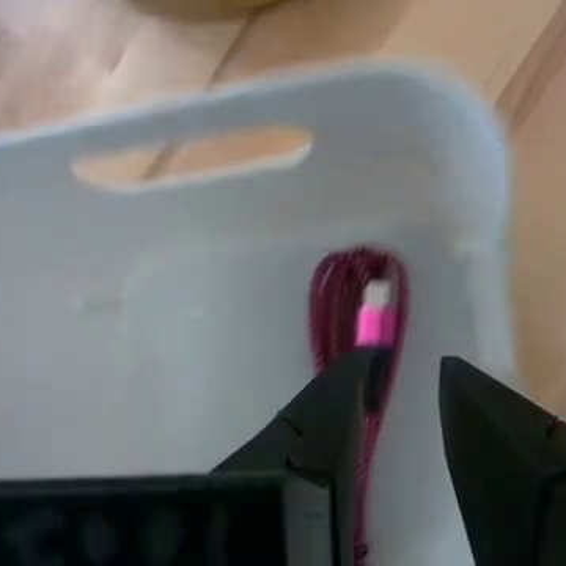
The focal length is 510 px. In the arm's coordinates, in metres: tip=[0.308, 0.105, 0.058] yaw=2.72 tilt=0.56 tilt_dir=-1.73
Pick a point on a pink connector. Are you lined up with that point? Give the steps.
Pink connector: pixel (376, 315)
Going straight down, the gripper lands at: (417, 379)
Error right in the image ≈ -0.012 m
Error up in the image ≈ 0.019 m
Image right, in the arm's axes = (cos(yaw), sin(yaw)) = (cos(2.72), sin(2.72)) = (-0.912, 0.409)
Image up, in the arm's axes = (-sin(yaw), cos(yaw)) = (-0.409, -0.912)
Move = error right × image right + error up × image up = -0.012 × (-0.912, 0.409) + 0.019 × (-0.409, -0.912) = (0.003, -0.022) m
Goal = tip + move = (0.308, 0.105) + (0.003, -0.022) = (0.311, 0.083) m
Length of the move = √(0.003² + (-0.022)²) = 0.022 m
Lined up (within 0.02 m)? 0.022 ≥ 0.02, so no
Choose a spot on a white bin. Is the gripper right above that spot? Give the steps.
White bin: pixel (79, 340)
Going straight down, the gripper lands at: (417, 379)
Error right in the image ≈ -0.118 m
Error up in the image ≈ 0.014 m
Image right, in the arm's axes = (cos(yaw), sin(yaw)) = (cos(2.72), sin(2.72)) = (-0.912, 0.409)
Image up, in the arm's axes = (-sin(yaw), cos(yaw)) = (-0.409, -0.912)
Move = error right × image right + error up × image up = -0.118 × (-0.912, 0.409) + 0.014 × (-0.409, -0.912) = (0.102, -0.061) m
Goal = tip + move = (0.308, 0.105) + (0.102, -0.061) = (0.410, 0.044) m
Length of the move = √(0.102² + (-0.061)²) = 0.119 m
Lined up (within 0.02 m)? 0.119 ≥ 0.02, so no
